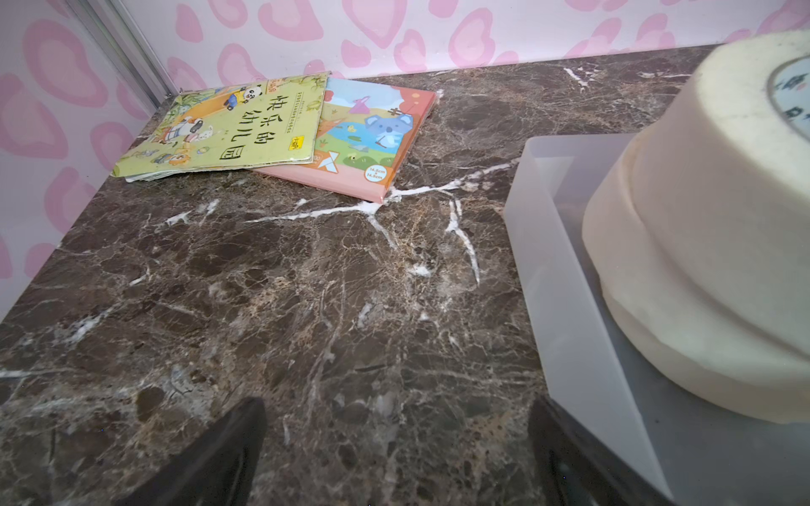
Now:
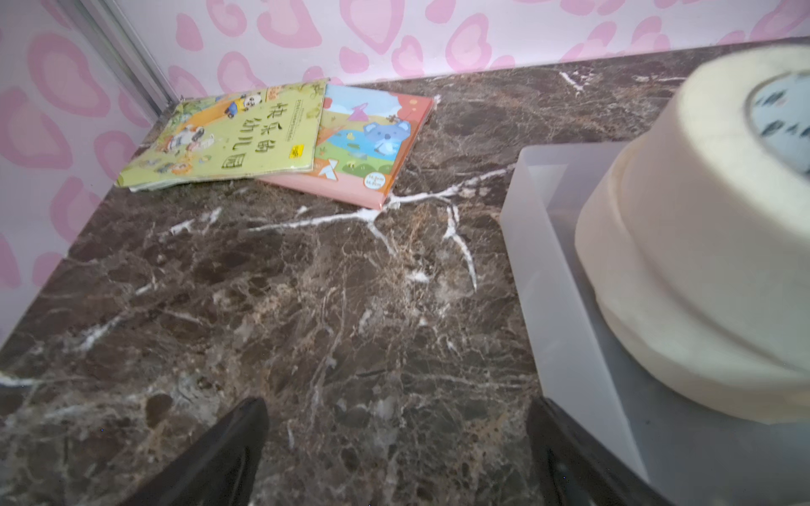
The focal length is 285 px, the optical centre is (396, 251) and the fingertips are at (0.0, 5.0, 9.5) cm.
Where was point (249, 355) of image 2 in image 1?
[245, 349]
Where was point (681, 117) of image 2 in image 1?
[699, 96]
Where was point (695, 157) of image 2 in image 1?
[715, 135]
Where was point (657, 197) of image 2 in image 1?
[675, 178]
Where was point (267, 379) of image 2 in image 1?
[263, 373]
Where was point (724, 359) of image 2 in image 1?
[742, 352]
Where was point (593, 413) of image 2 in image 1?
[601, 411]
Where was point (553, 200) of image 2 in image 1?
[559, 192]
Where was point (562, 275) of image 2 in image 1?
[570, 267]
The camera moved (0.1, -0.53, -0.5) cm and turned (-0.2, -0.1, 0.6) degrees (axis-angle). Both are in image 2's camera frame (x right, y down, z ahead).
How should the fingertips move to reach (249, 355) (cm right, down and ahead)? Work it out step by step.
Same point in image 1: (245, 349)
Lens distortion: small
With the camera's turn undone = (245, 349) rotated by (0.2, 0.1, -0.6) degrees = (247, 349)
Parallax in y = 349 - 355 = -6 px, too small to triangulate
Depth by eye: about 17.6 cm
Right of the camera: about -9.1 cm
Down from the camera: about 6.0 cm
From the fingertips = (right, down, depth) - fingertips = (-9.1, 6.0, 17.6) - (0.0, 5.0, 9.5) = (-9.1, 1.0, 8.1) cm
If I closed now, would that point be between the fingertips? no
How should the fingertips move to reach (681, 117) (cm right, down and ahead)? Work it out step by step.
Same point in image 1: (699, 96)
Lens distortion: small
With the camera's turn undone = (699, 96) rotated by (0.2, 0.1, -0.6) degrees = (699, 91)
Parallax in y = 91 - 117 = -26 px
Pixels from centre = 91 - 251 = -160 px
Depth = (focal length * move down - pixels from centre * move ahead) / parallax = (285 * (-0.53) - (-160) * (-0.5)) / (-26) = (-151.05 - 80) / (-26) = -231.05 / (-26) = 8.9 cm
Right of the camera: about 8.9 cm
Down from the camera: about -3.9 cm
From the fingertips = (right, down, depth) - fingertips = (8.9, -3.9, 8.9) - (0.0, 5.0, 9.5) = (8.9, -8.9, -0.6) cm
If I closed now, would that point be between the fingertips? no
